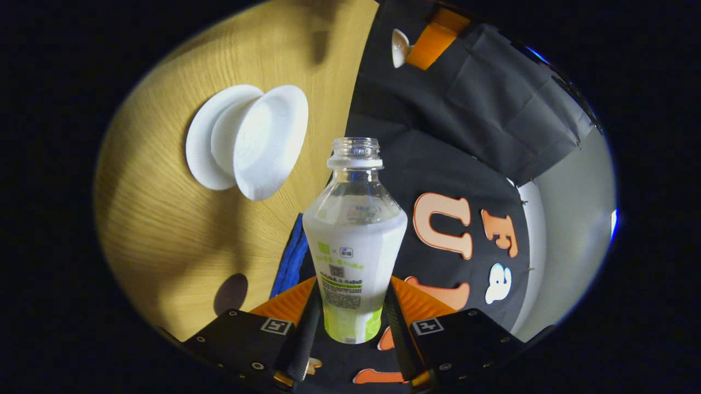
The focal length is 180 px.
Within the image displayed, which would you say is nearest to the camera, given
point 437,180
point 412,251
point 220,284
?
point 220,284

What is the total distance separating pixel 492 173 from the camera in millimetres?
788

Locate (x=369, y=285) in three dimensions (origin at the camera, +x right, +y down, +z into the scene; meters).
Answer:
(0.011, 0.057, 0.093)

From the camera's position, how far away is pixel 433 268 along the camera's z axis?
1.661ft

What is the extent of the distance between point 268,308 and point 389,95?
89.8cm

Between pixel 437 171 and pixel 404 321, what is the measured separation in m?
0.733

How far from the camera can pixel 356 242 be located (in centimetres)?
7.8

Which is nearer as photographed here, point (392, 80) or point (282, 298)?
point (282, 298)

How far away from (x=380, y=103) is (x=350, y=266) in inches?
33.48

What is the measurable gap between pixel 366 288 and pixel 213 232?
0.142 metres

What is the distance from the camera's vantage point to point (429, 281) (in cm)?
48.0

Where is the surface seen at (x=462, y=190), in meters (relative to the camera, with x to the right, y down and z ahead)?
(0.502, -0.058, 0.683)

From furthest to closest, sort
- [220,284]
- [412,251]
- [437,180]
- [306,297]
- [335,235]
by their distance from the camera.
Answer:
[437,180]
[412,251]
[220,284]
[306,297]
[335,235]

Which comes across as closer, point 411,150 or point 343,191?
point 343,191

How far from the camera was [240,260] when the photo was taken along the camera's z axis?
0.185 metres

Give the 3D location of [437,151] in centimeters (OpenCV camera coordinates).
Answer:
(40.0, -26.5, 71.7)

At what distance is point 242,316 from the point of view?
61mm

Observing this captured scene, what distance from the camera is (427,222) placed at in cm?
59.5

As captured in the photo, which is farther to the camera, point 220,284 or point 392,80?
point 392,80

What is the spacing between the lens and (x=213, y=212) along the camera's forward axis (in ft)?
0.382

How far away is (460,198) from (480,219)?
0.155 metres

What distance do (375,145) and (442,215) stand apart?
629mm

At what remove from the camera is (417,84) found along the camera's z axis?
0.605 m
